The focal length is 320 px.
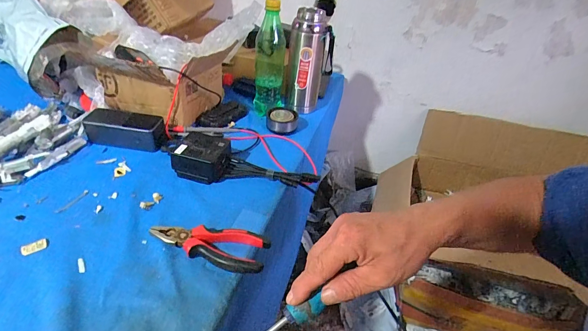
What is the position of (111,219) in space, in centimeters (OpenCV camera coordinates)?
(-25.7, 7.7, 45.1)

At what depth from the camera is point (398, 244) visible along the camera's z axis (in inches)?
10.81

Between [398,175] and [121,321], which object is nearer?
[121,321]

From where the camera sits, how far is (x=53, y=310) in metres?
0.348

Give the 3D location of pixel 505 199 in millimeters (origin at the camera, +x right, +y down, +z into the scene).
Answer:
(241, 38, 364)

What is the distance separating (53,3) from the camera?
69.9cm

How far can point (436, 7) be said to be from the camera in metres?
0.837

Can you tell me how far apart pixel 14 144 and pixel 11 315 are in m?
0.306

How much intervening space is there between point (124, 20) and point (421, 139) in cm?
84.9

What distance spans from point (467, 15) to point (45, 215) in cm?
99.3

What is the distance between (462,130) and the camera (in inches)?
37.26

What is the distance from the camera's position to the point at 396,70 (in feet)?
3.132

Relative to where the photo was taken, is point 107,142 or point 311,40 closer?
point 107,142

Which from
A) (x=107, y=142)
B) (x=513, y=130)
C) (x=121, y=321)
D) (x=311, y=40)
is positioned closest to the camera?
(x=121, y=321)

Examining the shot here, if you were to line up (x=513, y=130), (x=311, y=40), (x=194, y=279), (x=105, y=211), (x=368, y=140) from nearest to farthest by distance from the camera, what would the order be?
1. (x=194, y=279)
2. (x=105, y=211)
3. (x=311, y=40)
4. (x=513, y=130)
5. (x=368, y=140)

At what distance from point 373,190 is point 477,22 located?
58.9 centimetres

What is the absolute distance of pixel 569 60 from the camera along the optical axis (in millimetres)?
820

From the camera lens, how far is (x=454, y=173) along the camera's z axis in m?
1.003

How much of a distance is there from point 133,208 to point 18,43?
0.420m

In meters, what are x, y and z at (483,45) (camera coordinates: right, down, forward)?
(0.508, -0.322, 0.856)

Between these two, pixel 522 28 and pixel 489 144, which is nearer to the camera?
pixel 522 28

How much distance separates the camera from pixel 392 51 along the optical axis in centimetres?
92.3

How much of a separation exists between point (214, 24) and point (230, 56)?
0.271m
